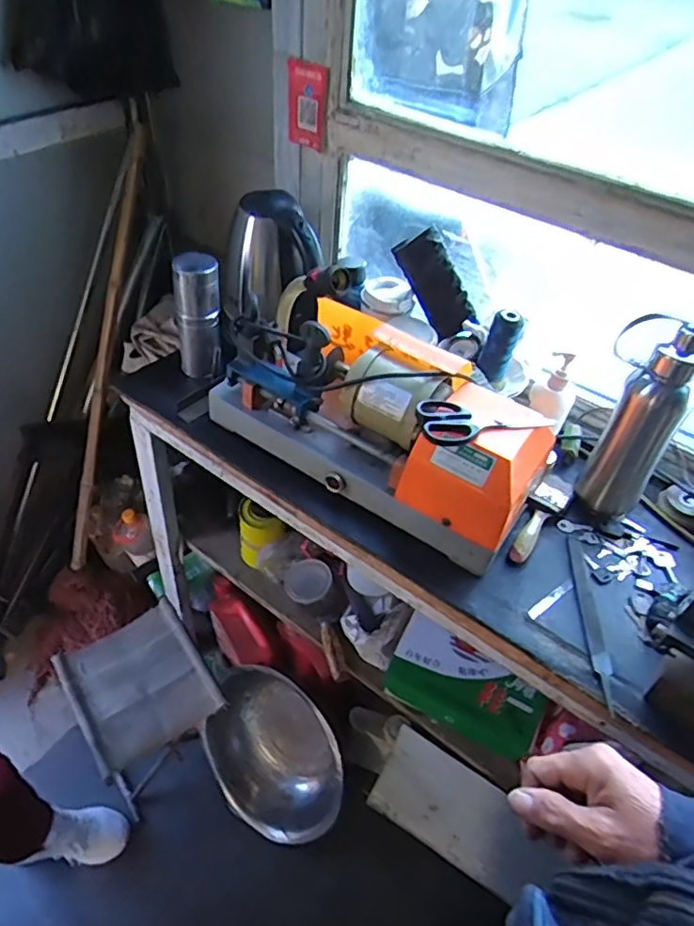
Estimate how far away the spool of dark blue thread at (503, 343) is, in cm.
84.0
